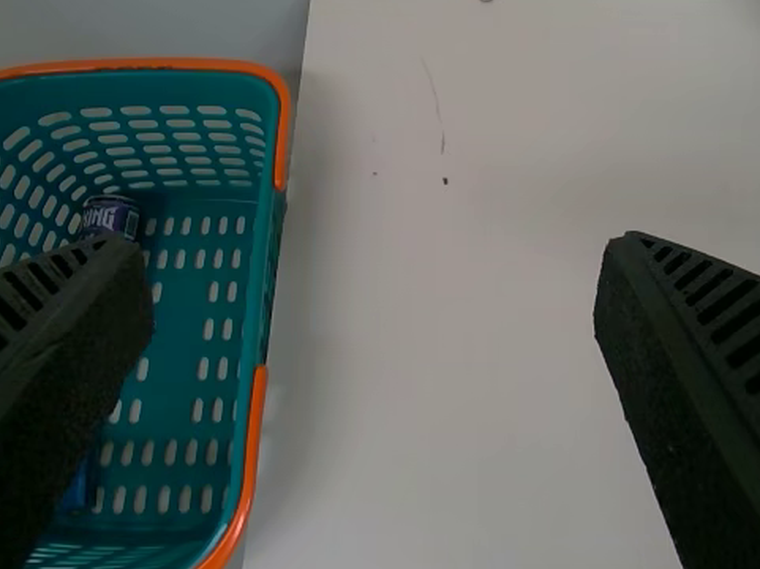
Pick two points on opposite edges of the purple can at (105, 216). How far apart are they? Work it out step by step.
Physical span ~ 5.1 cm
Endpoints: (83, 216), (138, 218)
Span in the image = sqrt((138 - 83)**2 + (218 - 216)**2) = 55 px
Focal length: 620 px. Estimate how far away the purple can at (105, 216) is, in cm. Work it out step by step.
Depth = focal length * physical span / span in the image = 620 * 5.1 / 55 = 57.5 cm
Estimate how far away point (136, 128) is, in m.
0.56
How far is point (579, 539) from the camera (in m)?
0.39
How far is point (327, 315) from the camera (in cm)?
45.3
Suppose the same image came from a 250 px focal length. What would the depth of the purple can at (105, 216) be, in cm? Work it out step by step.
Depth = focal length * physical span / span in the image = 250 * 5.1 / 55 = 23.2 cm
